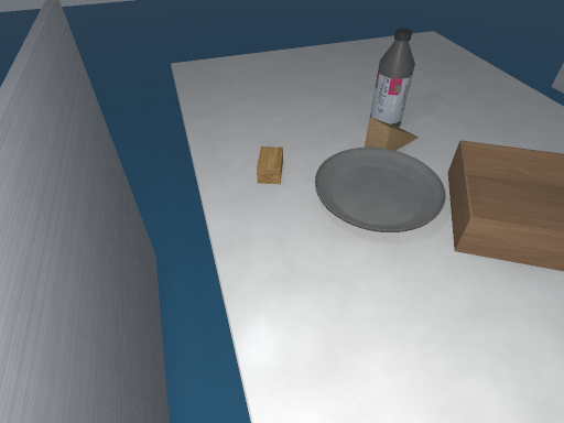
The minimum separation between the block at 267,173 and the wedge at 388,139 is 7 inches.
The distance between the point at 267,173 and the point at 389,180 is 9 inches.
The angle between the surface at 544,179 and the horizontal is 90 degrees.
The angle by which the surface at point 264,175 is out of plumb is 0 degrees.
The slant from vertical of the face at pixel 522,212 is 90 degrees.
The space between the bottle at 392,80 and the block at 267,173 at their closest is 9 inches.
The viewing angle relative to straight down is 46 degrees.
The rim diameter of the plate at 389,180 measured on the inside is 8 inches.
